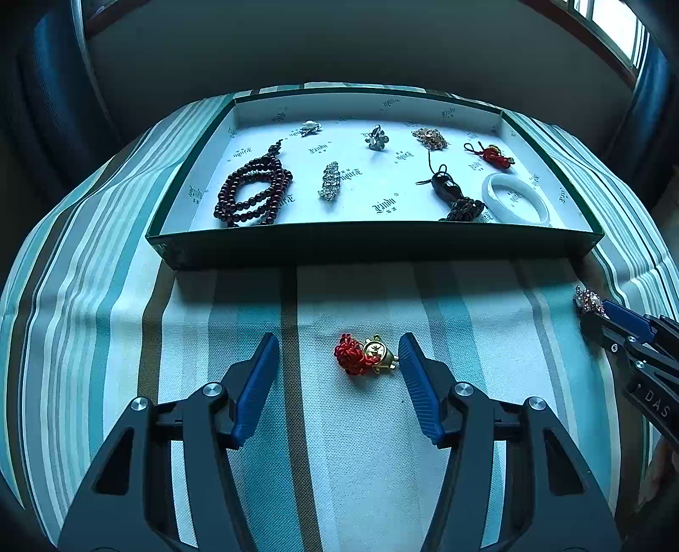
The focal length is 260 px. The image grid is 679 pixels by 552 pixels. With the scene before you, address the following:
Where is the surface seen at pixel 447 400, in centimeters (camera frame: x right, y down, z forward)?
(3.5, 4.0, 7.2)

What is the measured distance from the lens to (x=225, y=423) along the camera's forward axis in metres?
0.06

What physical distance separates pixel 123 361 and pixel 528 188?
0.34 m

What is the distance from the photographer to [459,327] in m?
0.13

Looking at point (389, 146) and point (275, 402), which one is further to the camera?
point (389, 146)

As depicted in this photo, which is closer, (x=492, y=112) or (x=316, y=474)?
(x=316, y=474)

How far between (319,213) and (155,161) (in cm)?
25.4

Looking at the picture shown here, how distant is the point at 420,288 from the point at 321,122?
20.9 centimetres

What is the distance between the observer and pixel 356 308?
13.4cm

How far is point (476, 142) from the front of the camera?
23.7 cm

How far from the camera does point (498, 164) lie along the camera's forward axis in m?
0.21

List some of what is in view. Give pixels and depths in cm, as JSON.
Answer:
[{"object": "red-tasselled charm", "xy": [364, 355], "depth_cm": 10.7}]

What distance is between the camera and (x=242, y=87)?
0.52 metres

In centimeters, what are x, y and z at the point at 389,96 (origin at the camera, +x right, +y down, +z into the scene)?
(5.5, -19.6, 23.5)

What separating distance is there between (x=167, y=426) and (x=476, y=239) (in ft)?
0.54

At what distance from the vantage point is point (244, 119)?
242mm

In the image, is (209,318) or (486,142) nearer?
(209,318)

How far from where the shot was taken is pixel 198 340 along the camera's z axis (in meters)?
0.12
